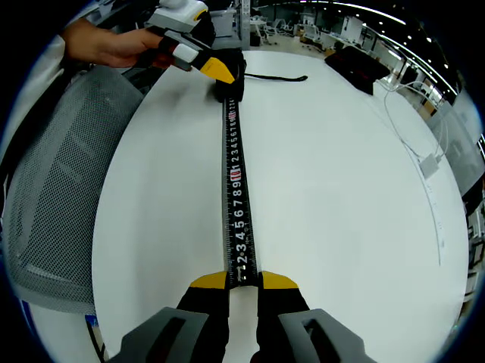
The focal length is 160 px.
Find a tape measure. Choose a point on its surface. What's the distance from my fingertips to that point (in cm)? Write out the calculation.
Where the fingertips would meet: at (249, 265), depth ≈ 12.5 cm
Tape measure: at (238, 224), depth ≈ 13.3 cm
Ahead = object depth - fingertip depth = 13.3 - 12.5 = 0.8 cm
Right of the fingertips ≈ -0.9 cm
Down from the fingertips ≈ -3.5 cm
Straight-line distance = sqrt(ahead^2 + right^2 + down^2) = sqrt(0.8^2 + (-0.9)^2 + (-3.5)^2) = 3.7 cm
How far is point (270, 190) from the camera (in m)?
0.163
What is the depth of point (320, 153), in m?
0.185
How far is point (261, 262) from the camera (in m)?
0.133
